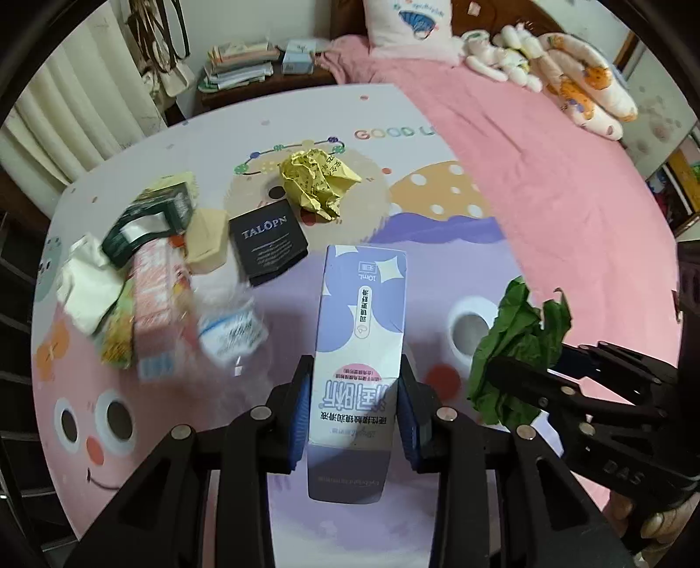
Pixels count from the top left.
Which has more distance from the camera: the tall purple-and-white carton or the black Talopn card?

the black Talopn card

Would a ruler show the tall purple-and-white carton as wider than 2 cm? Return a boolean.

true

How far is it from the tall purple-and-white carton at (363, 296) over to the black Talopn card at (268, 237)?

15.2 cm

